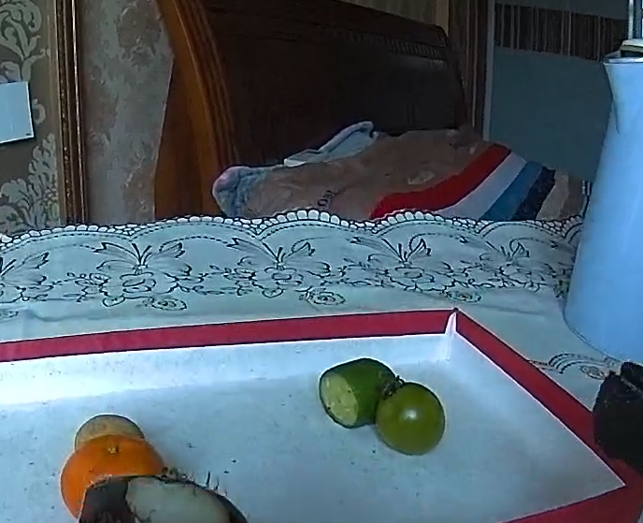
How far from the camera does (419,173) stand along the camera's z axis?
155.2 cm

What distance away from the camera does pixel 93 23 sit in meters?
1.116

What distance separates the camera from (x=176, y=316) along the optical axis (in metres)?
0.465

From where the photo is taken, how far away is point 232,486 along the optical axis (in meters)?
0.291

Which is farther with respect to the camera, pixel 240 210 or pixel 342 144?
pixel 342 144

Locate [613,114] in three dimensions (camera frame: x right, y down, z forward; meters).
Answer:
(0.220, -0.114, 0.484)

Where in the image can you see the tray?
(355, 355)

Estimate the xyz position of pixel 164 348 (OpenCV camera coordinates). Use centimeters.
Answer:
(-8.4, 4.6, 36.4)

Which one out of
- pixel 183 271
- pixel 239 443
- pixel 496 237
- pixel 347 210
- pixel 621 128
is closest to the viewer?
pixel 239 443

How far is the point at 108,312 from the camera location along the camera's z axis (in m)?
0.460

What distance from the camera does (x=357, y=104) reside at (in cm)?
184.9

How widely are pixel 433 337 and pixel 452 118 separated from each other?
2.331 m

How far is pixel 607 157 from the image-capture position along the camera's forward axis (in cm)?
48.9

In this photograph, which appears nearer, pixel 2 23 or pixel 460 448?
pixel 460 448

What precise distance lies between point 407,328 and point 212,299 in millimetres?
157

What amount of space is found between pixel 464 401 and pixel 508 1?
3538 millimetres

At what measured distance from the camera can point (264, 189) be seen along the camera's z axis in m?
1.218

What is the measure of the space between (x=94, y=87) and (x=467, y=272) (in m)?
0.791
